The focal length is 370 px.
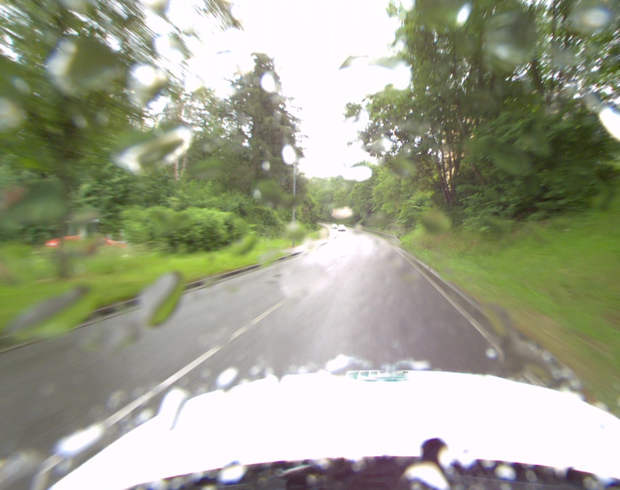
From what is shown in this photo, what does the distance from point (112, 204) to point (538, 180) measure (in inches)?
1229

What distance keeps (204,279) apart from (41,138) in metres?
5.20

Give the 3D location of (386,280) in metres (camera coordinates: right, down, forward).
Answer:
(2.33, 1.03, 10.90)

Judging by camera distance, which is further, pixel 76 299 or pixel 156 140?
pixel 156 140

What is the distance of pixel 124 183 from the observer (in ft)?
111

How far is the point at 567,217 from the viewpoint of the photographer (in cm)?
1352

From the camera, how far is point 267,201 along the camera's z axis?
52282 mm

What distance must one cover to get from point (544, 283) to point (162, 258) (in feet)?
46.3

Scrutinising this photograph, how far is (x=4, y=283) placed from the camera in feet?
33.7

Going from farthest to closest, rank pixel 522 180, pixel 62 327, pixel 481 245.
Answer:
pixel 481 245
pixel 522 180
pixel 62 327

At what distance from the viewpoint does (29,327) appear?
6484 mm

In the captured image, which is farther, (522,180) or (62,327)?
(522,180)

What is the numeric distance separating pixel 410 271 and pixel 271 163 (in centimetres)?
3198

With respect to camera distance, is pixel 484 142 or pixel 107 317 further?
pixel 484 142

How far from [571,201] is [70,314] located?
1529cm

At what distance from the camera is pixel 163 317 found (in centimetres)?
736

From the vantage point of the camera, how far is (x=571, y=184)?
42.2 ft

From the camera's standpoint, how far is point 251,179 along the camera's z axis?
5474 centimetres

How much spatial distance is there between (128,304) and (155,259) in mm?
8228

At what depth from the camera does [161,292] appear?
9.67 metres

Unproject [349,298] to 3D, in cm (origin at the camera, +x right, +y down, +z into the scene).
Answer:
(93, 116, 823)

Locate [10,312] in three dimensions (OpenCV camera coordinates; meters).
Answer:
(-4.52, 1.01, 6.74)

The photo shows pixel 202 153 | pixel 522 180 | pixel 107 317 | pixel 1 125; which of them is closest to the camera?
pixel 107 317
